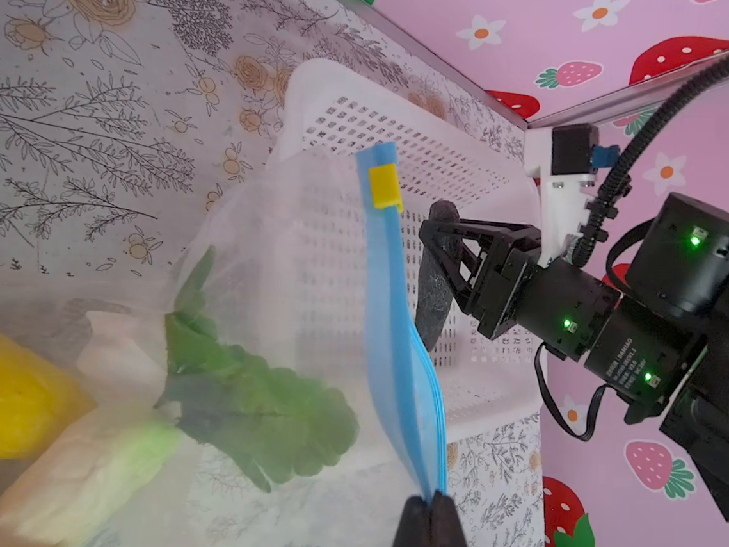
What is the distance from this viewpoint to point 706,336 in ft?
0.743

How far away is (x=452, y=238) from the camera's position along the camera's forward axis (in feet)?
1.122

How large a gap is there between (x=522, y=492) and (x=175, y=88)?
642 mm

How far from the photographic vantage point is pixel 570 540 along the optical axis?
68.2 centimetres

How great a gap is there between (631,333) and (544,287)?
0.202 feet

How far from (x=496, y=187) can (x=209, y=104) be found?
323 mm

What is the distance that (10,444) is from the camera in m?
0.234

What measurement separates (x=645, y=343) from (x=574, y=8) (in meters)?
0.433

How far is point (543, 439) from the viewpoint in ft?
2.407

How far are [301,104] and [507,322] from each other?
0.203 meters

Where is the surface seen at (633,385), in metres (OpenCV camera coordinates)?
(0.176, 0.069, 0.256)

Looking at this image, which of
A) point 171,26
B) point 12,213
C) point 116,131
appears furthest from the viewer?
point 171,26

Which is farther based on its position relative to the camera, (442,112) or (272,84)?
(442,112)

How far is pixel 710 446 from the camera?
0.214 metres

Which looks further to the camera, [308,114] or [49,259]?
[308,114]

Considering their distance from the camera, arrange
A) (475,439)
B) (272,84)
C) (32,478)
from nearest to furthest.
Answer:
1. (32,478)
2. (272,84)
3. (475,439)

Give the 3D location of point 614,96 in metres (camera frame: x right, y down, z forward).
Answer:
(0.414, -0.273, 0.653)

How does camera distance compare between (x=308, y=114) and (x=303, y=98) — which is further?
(x=308, y=114)

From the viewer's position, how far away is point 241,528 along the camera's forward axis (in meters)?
0.352

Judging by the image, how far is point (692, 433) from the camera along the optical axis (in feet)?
0.727

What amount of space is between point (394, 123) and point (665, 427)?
0.298 m

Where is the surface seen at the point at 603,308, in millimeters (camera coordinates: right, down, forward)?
(162, 23, 269)

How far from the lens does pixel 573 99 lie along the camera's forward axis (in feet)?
2.231
